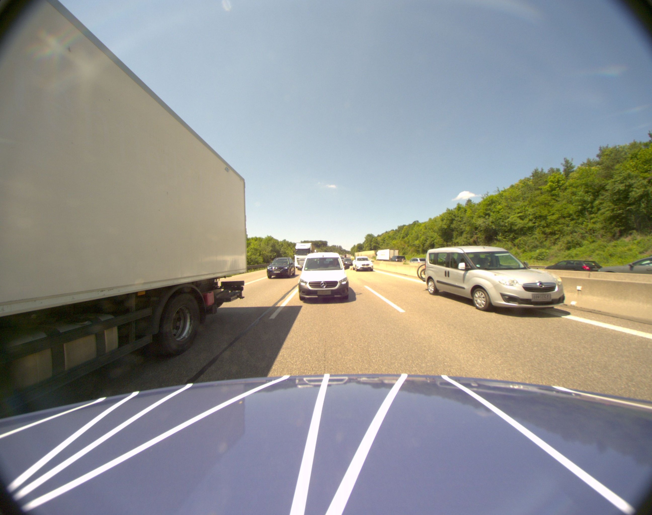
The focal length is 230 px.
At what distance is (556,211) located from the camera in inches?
1424

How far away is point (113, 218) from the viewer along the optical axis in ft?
8.59

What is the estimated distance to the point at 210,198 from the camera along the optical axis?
4853mm

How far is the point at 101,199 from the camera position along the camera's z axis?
2.48 meters

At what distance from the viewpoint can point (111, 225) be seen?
8.48 ft

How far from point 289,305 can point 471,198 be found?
83.9 metres

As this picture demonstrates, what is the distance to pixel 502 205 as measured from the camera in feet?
160

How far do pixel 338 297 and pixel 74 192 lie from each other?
6.31 metres

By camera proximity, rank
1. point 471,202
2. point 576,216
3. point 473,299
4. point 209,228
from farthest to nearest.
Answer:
1. point 471,202
2. point 576,216
3. point 473,299
4. point 209,228

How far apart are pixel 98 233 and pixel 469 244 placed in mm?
67822

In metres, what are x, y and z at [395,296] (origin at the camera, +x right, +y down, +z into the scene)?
(2.85, 1.52, 9.57)

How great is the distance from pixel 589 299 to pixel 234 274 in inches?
357

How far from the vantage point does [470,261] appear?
28.6 feet

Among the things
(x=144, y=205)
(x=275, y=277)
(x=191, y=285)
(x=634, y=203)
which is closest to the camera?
(x=144, y=205)

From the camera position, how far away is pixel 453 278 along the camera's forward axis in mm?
7288

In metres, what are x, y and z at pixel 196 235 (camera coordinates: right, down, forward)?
(-2.44, -0.45, 4.26)

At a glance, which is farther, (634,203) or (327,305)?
(634,203)

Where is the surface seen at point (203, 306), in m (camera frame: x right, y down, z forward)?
(-2.50, 0.93, 4.61)

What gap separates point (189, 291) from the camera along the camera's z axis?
13.2ft

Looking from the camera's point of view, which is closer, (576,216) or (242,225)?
(242,225)

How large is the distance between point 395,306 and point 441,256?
8.10 feet

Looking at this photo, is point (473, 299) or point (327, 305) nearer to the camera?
point (473, 299)

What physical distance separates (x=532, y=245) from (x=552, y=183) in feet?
38.5
